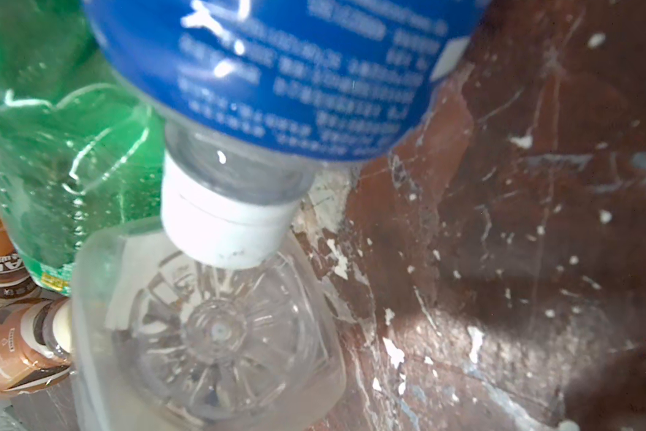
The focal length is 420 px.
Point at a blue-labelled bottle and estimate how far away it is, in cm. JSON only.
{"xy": [286, 8], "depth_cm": 4.7}
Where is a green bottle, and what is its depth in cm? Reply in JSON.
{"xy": [73, 133], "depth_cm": 9.2}
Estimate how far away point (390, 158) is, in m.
0.109
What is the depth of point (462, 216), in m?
0.102
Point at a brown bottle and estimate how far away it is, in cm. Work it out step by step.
Position in the image: (8, 355)
Endpoints: (2, 307), (22, 392)
Span in the image = sqrt((22 - 2)^2 + (392 - 307)^2) = 87 px
Physical span ≈ 5.1 cm
Distance = focal length * physical span / span in the image = 420 * 5.1 / 87 = 24.6 cm
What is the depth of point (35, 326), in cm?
23.2
